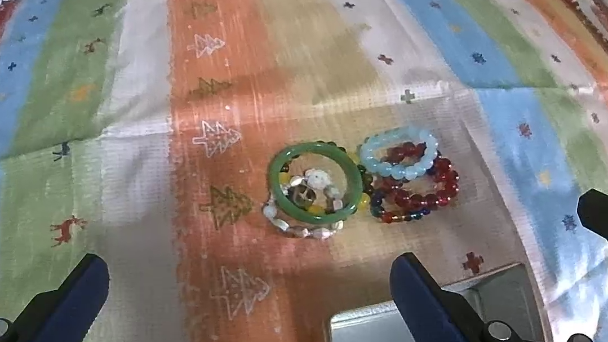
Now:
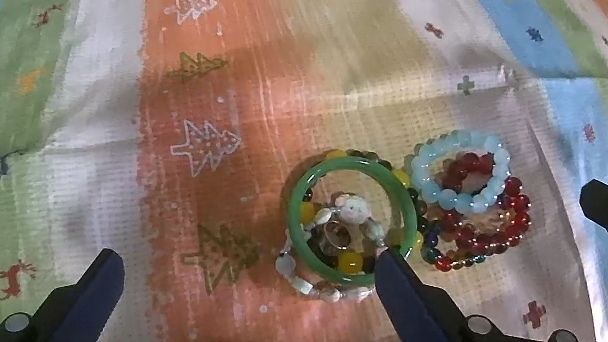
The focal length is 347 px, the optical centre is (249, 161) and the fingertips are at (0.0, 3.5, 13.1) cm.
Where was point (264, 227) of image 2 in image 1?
[255, 189]
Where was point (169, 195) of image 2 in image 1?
[191, 168]
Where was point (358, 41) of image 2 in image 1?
[326, 69]
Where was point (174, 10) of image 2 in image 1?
[193, 47]
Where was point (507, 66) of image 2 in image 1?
[444, 81]
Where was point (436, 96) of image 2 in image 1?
[383, 105]
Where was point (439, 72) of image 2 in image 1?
[385, 88]
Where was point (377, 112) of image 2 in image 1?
[337, 117]
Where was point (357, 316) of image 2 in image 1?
[322, 250]
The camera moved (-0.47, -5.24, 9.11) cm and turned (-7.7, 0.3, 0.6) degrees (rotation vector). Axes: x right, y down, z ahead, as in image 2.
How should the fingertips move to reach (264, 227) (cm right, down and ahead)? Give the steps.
In image 1: (255, 189)
Lens distortion: small
With the camera's turn undone = (255, 189) rotated by (7.7, -0.3, -0.6) degrees = (253, 142)
Shift in y = 142 − 227 = -85 px
Pixels from centre = 142 − 161 = -19 px
Depth = (focal length × move down − pixels from centre × move ahead) ÷ shift = (347 × (-5.24) − (-19) × 9.11) ÷ (-85) = (-1818.28 − (-173.09)) ÷ (-85) = -1645.19 ÷ (-85) = 19.4 cm
Right of the camera = (x − centre x) × depth ÷ focal length = (264 − 249) × 19.4 ÷ 347 = 0.8 cm
Down from the camera = (y − centre y) × depth ÷ focal length = (227 − 161) × 19.4 ÷ 347 = 3.7 cm
From the fingertips = (right, down, depth) − fingertips = (0.8, 3.7, 19.4) − (0.0, 3.5, 13.1) = (0.8, 0.2, 6.3) cm
Between the fingers? no
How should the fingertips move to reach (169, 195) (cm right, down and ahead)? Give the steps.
In image 1: (191, 168)
Lens distortion: small
With the camera's turn undone = (191, 168) rotated by (7.7, -0.3, -0.6) degrees = (189, 122)
Shift in y = 122 − 195 = -73 px
Pixels from centre = 122 − 161 = -39 px
Depth = (focal length × move down − pixels from centre × move ahead) ÷ shift = (347 × (-5.24) − (-39) × 9.11) ÷ (-73) = (-1818.28 − (-355.29)) ÷ (-73) = -1462.99 ÷ (-73) = 20.0 cm
Right of the camera = (x − centre x) × depth ÷ focal length = (169 − 249) × 20.0 ÷ 347 = -4.6 cm
Down from the camera = (y − centre y) × depth ÷ focal length = (195 − 161) × 20.0 ÷ 347 = 2.0 cm
From the fingertips = (right, down, depth) − fingertips = (-4.6, 2.0, 20.0) − (0.0, 3.5, 13.1) = (-4.6, -1.5, 6.9) cm
Between the fingers? no
